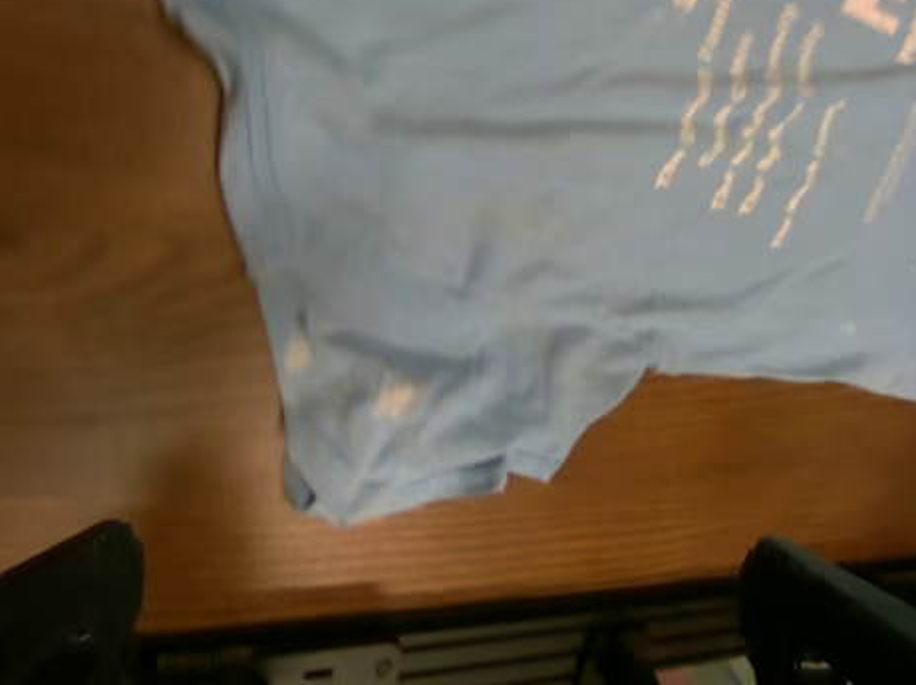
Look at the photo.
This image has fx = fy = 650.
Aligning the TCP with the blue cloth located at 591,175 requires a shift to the right.
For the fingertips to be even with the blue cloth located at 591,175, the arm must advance 25 cm.
